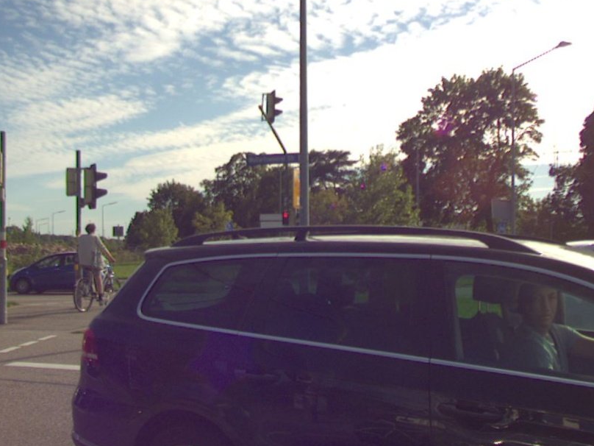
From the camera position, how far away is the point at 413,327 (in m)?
4.19

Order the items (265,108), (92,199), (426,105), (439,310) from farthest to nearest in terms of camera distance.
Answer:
(426,105), (265,108), (92,199), (439,310)

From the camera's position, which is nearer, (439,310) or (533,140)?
(439,310)

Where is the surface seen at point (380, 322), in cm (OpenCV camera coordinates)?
(46, 53, 405)

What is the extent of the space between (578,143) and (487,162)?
954 centimetres

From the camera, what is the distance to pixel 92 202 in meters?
16.3

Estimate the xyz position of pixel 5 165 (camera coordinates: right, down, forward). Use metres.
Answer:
(-5.43, -1.02, 13.47)

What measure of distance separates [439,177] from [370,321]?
71466mm

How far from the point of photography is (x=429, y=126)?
77.1 meters

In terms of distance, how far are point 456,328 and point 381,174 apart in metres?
35.9

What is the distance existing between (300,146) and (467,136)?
61.6 m

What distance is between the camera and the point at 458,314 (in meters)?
2.96

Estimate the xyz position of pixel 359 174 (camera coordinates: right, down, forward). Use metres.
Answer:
(3.36, -2.51, 40.02)

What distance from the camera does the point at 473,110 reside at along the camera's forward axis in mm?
74144

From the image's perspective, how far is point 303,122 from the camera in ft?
45.5

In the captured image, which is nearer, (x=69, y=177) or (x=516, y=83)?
(x=69, y=177)

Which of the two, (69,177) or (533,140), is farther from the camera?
(533,140)

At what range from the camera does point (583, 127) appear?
6819 centimetres

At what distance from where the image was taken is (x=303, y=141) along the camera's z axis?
13.9 metres

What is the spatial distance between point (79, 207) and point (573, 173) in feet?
191

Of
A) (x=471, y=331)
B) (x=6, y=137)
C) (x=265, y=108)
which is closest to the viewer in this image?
(x=471, y=331)

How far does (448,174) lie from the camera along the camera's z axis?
74975 millimetres

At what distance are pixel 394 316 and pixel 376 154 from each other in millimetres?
35706
